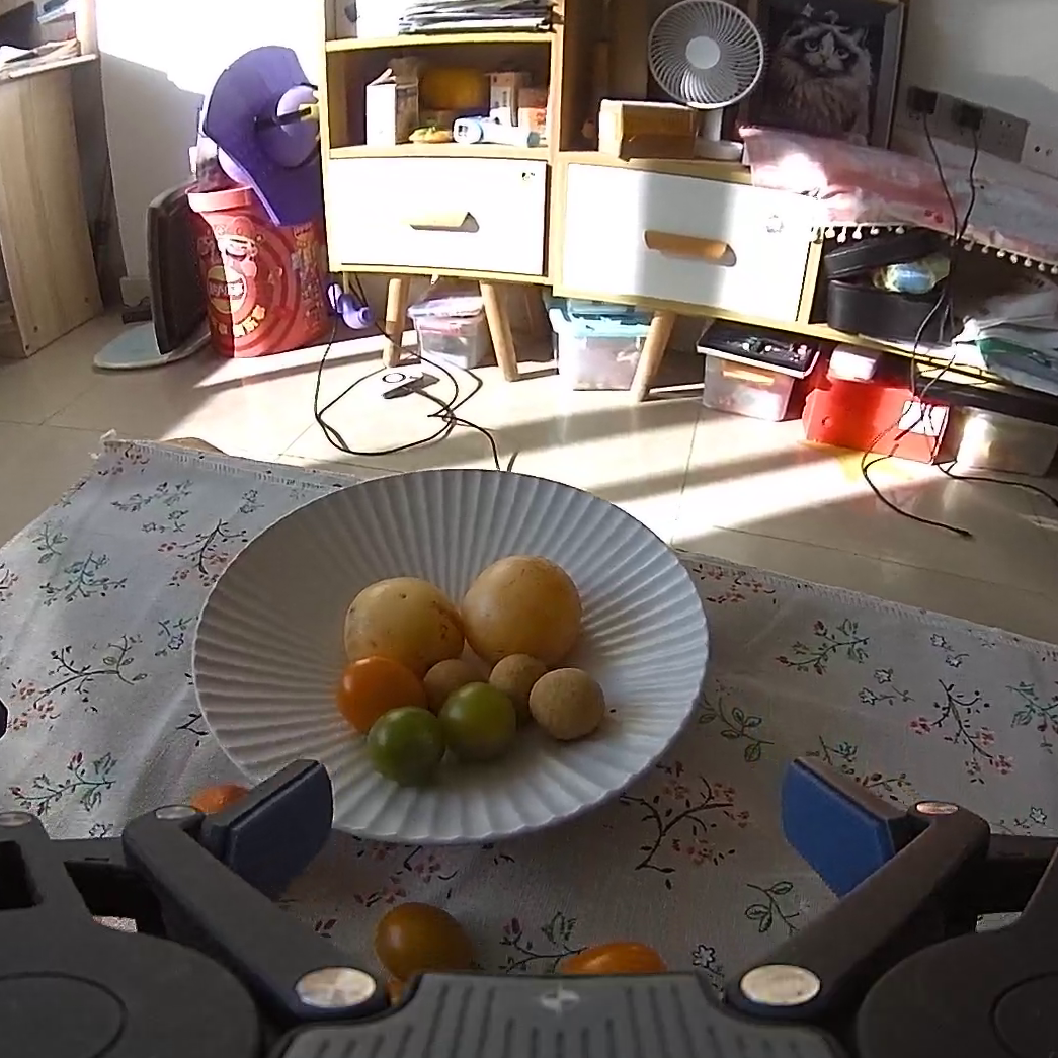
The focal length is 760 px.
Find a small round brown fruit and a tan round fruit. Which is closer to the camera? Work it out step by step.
Small round brown fruit: at (565, 702), depth ≈ 26.7 cm
Tan round fruit: at (520, 605), depth ≈ 30.0 cm
Compare the depths: 26.7 < 30.0
Closer: small round brown fruit
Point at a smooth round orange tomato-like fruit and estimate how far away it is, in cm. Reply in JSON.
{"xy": [374, 683], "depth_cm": 27.0}
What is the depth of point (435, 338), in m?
1.249
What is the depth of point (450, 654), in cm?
30.2
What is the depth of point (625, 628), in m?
0.319
